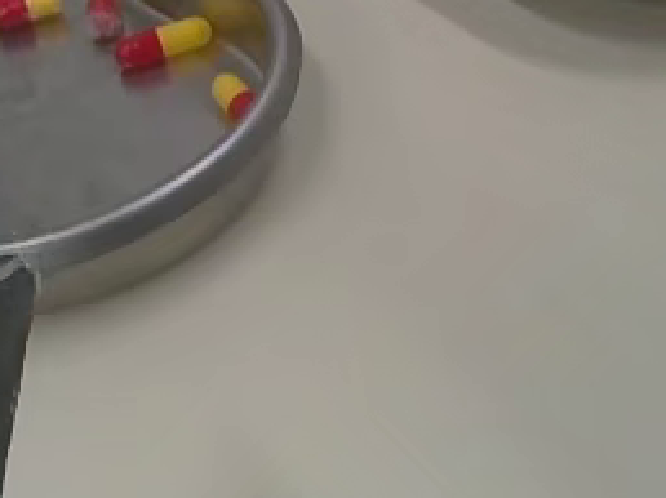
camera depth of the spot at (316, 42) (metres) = 0.237
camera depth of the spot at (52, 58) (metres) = 0.236
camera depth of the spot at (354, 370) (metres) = 0.183
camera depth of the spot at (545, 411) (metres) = 0.175
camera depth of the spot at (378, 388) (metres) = 0.180
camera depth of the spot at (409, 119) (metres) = 0.218
